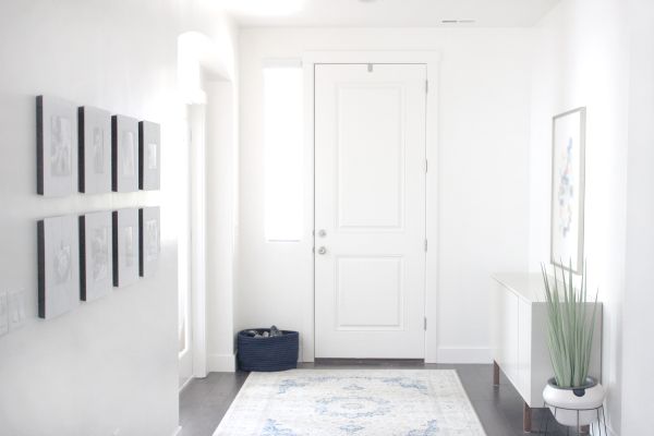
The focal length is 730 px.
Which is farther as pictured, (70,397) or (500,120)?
(500,120)

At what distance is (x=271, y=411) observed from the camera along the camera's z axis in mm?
4293

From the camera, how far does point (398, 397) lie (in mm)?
4543

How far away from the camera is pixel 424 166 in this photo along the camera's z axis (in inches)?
212

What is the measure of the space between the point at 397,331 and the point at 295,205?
1223 millimetres

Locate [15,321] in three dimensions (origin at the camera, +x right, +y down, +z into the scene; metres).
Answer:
(-0.80, 0.27, 1.87)

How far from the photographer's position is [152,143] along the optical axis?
3062mm

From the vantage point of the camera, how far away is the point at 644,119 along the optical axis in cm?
320

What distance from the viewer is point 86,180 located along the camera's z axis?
7.56ft

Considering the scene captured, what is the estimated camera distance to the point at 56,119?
82.0 inches

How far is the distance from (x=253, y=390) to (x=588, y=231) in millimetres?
2304

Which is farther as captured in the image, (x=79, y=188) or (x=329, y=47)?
(x=329, y=47)

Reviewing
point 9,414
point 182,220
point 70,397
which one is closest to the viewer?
point 9,414

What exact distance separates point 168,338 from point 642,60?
250cm

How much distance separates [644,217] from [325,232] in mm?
2661

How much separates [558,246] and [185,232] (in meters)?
2.41

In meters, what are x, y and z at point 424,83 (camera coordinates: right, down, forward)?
(0.72, -1.00, 5.37)

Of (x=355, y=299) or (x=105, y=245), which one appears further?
(x=355, y=299)

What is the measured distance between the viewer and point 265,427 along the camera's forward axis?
157 inches

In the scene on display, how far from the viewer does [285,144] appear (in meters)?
5.46

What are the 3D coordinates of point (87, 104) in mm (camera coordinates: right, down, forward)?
(-784, -373, 2377)

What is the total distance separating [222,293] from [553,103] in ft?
8.54

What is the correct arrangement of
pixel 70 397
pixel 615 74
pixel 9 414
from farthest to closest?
pixel 615 74
pixel 70 397
pixel 9 414
